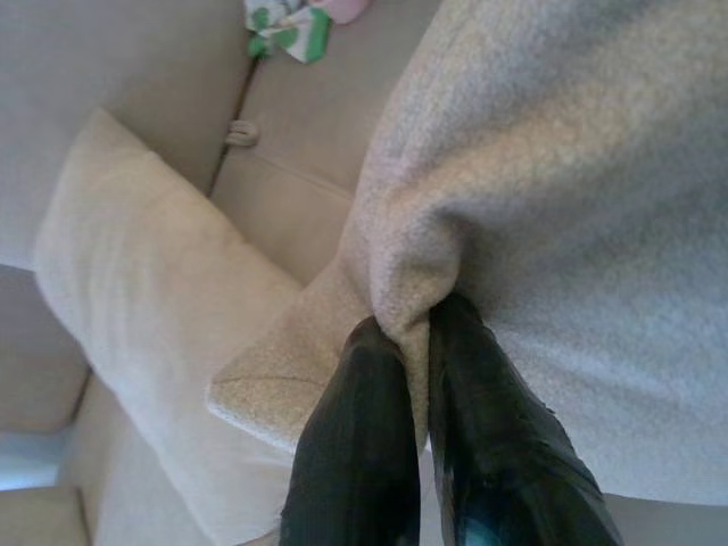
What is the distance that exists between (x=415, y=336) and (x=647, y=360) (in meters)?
0.047

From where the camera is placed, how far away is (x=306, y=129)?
1.972ft

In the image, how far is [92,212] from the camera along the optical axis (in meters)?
0.580

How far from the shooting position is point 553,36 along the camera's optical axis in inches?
2.40

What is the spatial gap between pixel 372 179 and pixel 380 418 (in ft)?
0.131

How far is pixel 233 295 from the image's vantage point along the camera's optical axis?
0.451 m

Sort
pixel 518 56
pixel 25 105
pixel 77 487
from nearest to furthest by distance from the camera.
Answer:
pixel 518 56
pixel 25 105
pixel 77 487

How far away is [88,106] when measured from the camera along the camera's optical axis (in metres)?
0.651

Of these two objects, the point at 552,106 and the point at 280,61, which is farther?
the point at 280,61

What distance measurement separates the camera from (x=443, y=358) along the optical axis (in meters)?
0.074

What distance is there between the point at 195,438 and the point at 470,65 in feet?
1.526

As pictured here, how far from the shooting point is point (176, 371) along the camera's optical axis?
459mm

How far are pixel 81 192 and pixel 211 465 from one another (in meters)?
0.406

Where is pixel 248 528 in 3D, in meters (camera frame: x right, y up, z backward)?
(-0.115, -0.251, -0.462)

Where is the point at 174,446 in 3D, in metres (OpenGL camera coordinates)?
(-0.195, -0.175, -0.476)

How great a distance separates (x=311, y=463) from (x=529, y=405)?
3.1cm

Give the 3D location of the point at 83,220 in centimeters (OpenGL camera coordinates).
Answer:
(-35.9, 7.4, -59.0)

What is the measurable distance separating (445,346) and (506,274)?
0.062 ft

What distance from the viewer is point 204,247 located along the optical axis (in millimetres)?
487

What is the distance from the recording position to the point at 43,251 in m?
0.663

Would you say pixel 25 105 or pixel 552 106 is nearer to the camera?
pixel 552 106

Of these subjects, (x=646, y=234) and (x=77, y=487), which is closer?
(x=646, y=234)

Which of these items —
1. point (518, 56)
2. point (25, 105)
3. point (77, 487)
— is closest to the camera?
point (518, 56)
